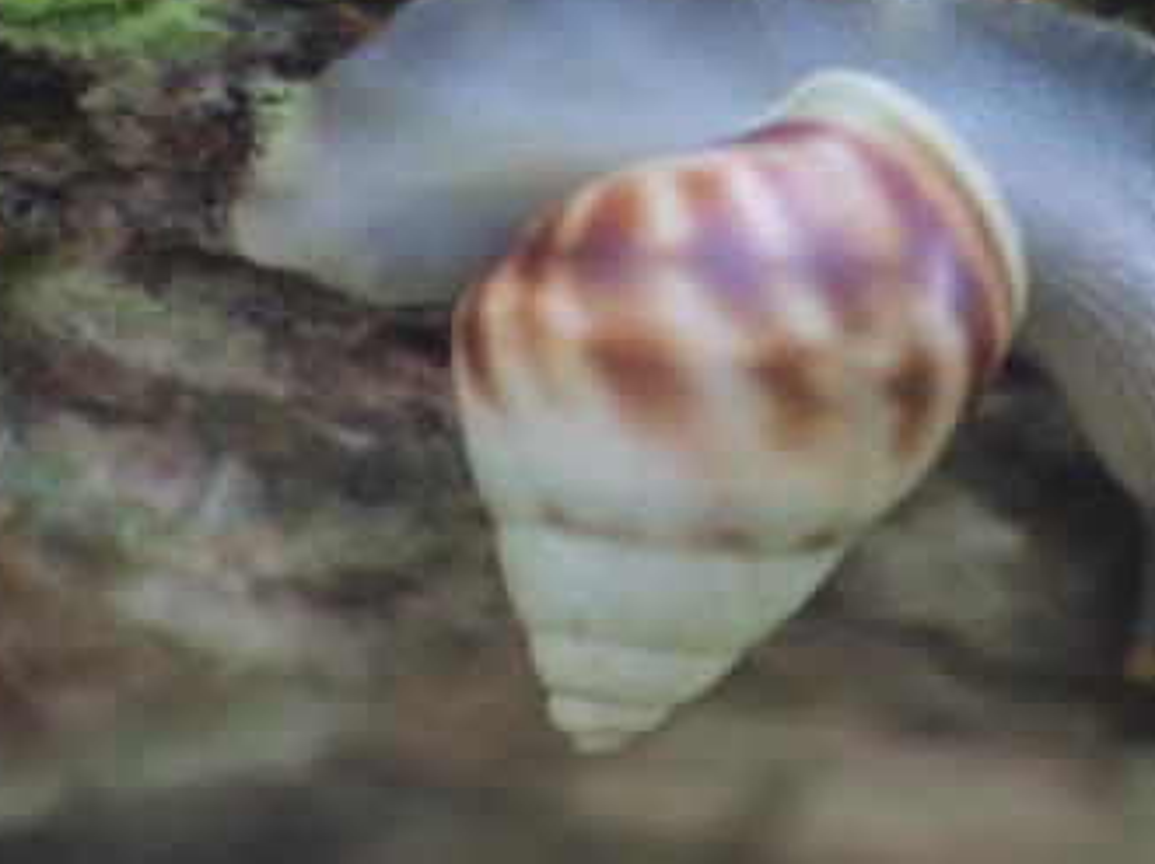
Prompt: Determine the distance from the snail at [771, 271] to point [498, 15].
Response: 1.0 inches

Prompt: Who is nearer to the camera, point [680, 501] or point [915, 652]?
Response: Point [680, 501]

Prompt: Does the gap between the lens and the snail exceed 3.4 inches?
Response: Yes

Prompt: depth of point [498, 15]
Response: 8.0 inches

